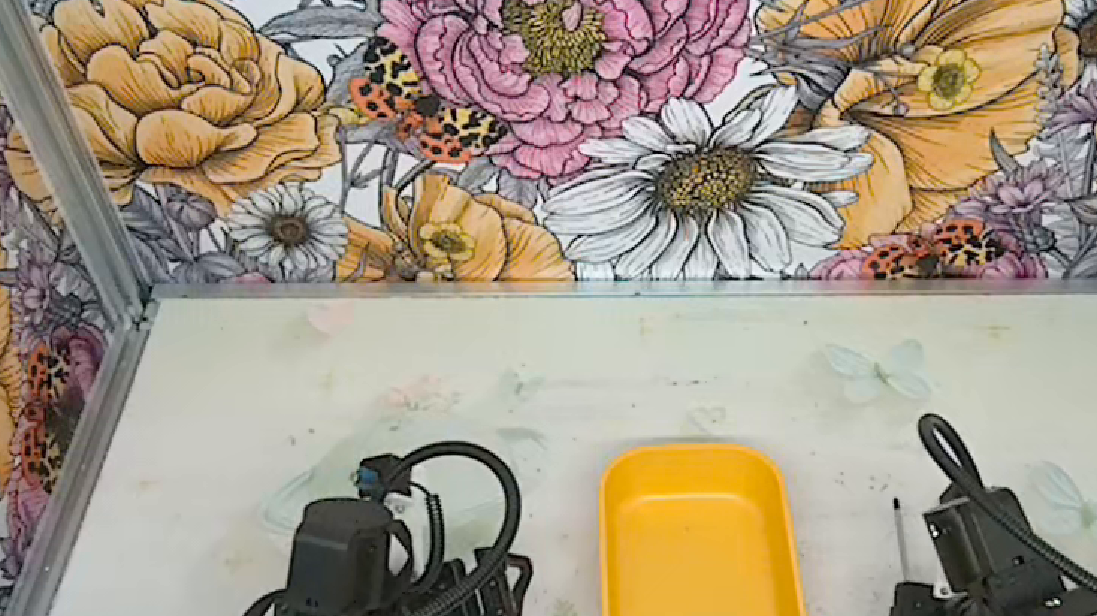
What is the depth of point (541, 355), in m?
1.202
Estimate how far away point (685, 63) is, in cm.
106.9
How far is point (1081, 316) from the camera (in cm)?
122.7
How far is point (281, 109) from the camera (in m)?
1.105
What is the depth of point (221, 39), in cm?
105.1
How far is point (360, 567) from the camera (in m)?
0.716
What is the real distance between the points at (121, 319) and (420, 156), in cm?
40.9
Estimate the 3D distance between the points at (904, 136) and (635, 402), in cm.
37.9
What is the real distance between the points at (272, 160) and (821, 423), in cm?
61.7
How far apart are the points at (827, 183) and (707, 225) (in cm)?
13.5
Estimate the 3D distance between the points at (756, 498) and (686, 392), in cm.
15.9
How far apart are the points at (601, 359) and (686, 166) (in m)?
0.217
